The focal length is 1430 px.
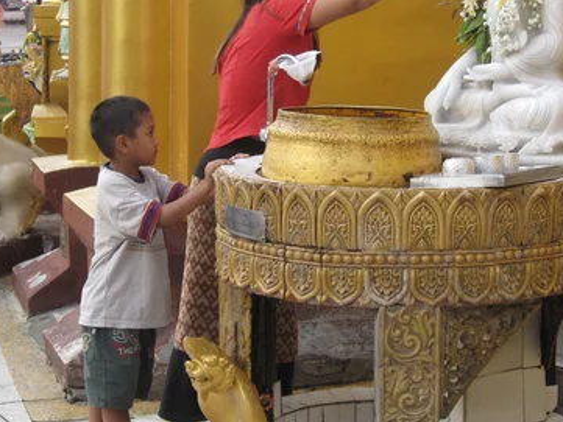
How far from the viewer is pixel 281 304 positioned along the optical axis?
5.05m

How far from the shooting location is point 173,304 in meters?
6.31

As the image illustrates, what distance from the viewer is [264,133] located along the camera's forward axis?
4.46 metres

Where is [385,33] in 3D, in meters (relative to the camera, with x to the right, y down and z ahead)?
(0.49, -0.84, 6.69)

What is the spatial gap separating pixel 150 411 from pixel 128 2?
221cm

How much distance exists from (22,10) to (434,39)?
22.8m

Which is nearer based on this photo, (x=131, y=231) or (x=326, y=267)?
(x=326, y=267)

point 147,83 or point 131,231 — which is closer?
point 131,231

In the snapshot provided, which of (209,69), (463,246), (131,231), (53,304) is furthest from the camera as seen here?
(53,304)

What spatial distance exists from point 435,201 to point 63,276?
449 centimetres

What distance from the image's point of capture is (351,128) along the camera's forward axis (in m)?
3.90

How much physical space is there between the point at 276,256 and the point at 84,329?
1.11 meters

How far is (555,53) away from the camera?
14.4ft

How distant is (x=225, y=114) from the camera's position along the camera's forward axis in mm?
5042

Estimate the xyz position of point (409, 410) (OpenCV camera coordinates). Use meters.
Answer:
(0.35, 0.55, 3.89)

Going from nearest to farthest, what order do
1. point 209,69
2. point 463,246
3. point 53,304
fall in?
point 463,246
point 209,69
point 53,304

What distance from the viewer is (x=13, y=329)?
25.4 ft

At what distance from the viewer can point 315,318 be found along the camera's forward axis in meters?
6.23

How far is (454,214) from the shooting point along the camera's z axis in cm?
379

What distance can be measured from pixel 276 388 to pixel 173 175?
2371mm

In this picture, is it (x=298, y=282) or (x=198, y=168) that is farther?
(x=198, y=168)

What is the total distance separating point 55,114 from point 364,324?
5.82m

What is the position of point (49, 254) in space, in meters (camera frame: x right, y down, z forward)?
(-1.36, 0.25, 8.44)
